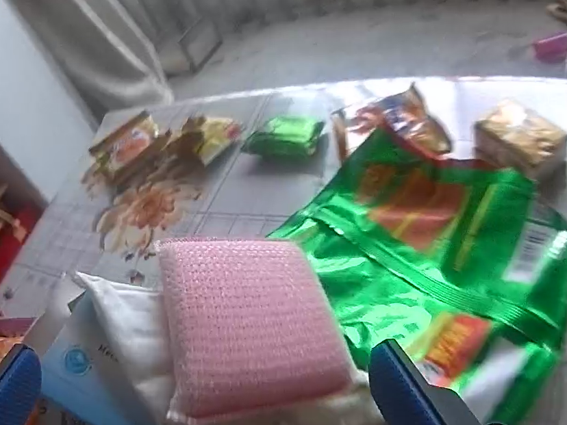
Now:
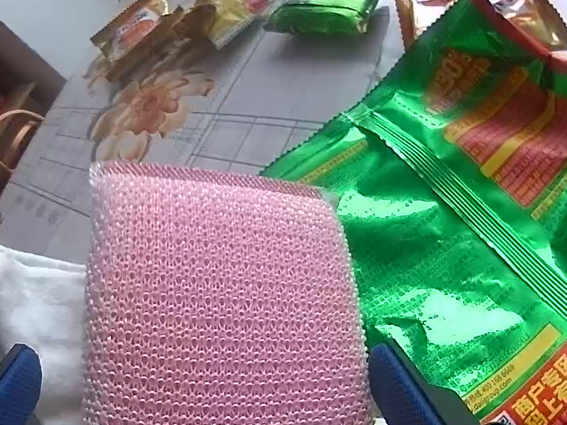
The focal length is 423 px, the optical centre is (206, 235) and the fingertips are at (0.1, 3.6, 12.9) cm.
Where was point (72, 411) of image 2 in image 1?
[156, 375]
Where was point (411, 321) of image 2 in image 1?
[356, 323]
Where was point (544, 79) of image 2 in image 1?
[432, 174]
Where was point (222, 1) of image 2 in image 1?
[207, 128]
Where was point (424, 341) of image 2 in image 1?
[365, 332]
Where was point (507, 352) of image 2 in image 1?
[419, 329]
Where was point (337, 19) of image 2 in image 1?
[294, 144]
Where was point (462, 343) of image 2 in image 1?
[391, 329]
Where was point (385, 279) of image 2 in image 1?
[337, 304]
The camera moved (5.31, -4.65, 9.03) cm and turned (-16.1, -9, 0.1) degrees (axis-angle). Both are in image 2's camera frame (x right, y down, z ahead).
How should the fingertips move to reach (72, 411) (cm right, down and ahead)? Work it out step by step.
Same point in image 1: (156, 375)
Lens distortion: significant, but it mostly cancels in the depth
Without the rotation = (156, 375) rotated by (16.1, 9, -0.1) degrees = (224, 251)
Parallax in y = 251 - 411 = -160 px
Pixels from centre = 251 - 235 = 16 px
Depth = (focal length · move down - pixels from centre · move ahead) / parallax = (423 · (-4.65) - 16 · 9.03) / (-160) = (-1966.95 - 144.48) / (-160) = -2111.43 / (-160) = 13.2 cm
Right of the camera ≈ -4.7 cm
Down from the camera ≈ 6.1 cm
From the fingertips = (right, down, depth) - fingertips = (-4.7, 6.1, 13.2) - (0.1, 3.6, 12.9) = (-4.8, 2.5, 0.3) cm
Is that point where the fingertips would close? no
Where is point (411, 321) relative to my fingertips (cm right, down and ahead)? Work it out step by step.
Same point in image 1: (356, 323)
Lens distortion: significant, but it mostly cancels in the depth
Without the rotation = (356, 323) rotated by (16.1, 9, -0.1) degrees = (432, 204)
Parallax in y = 204 - 321 = -117 px
Pixels from centre = 204 - 235 = -31 px
Depth = (focal length · move down - pixels from centre · move ahead) / parallax = (423 · (-4.65) - (-31) · 9.03) / (-117) = (-1966.95 - (-279.93)) / (-117) = -1687.02 / (-117) = 14.4 cm
Right of the camera ≈ 7.7 cm
Down from the camera ≈ 3.3 cm
From the fingertips = (right, down, depth) - fingertips = (7.7, 3.3, 14.4) - (0.1, 3.6, 12.9) = (7.6, -0.3, 1.5) cm
Is that point where the fingertips would close? no
